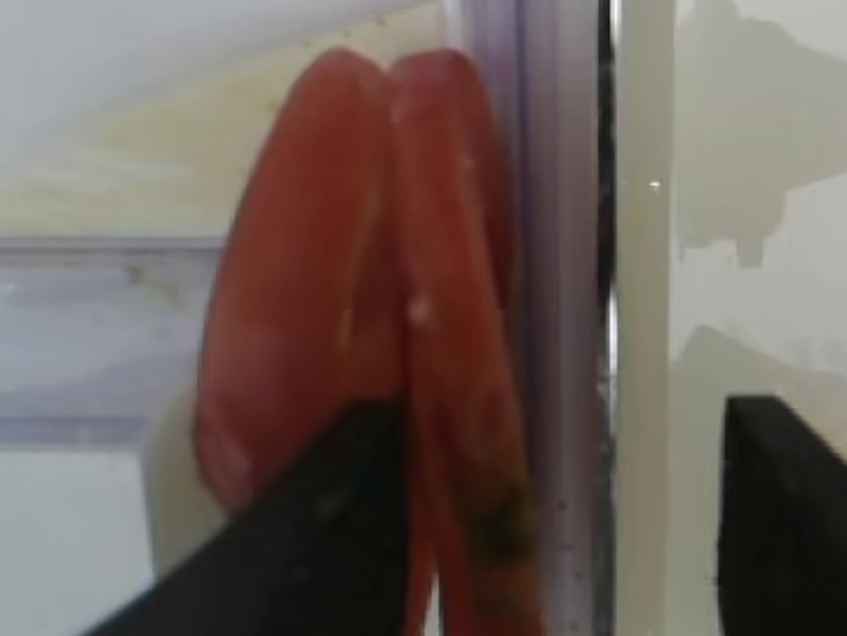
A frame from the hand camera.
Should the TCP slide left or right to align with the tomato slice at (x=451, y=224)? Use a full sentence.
The side of the gripper that the tomato slice at (x=451, y=224) is on is the left.

